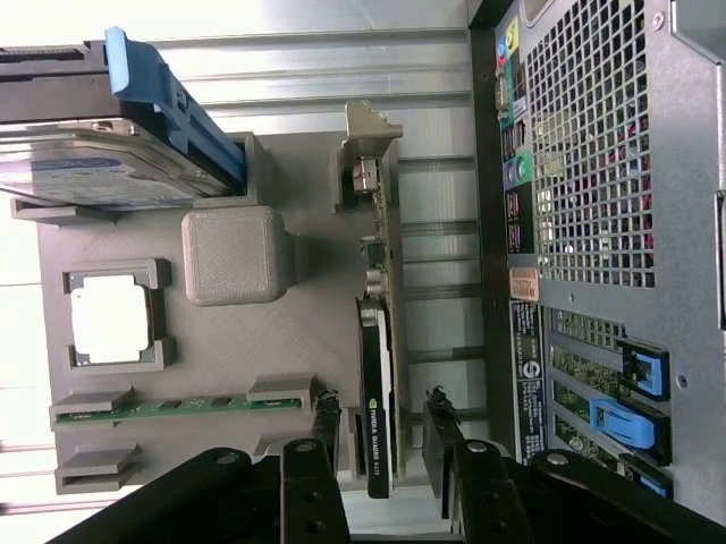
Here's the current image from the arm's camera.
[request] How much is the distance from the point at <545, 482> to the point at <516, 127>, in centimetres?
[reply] Around 19.3 centimetres, point to point.
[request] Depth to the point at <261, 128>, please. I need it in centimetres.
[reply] Depth: 27.5 centimetres.
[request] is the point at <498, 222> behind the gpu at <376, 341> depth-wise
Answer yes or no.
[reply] Yes.
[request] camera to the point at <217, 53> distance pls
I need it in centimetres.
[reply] The depth is 27.3 centimetres.
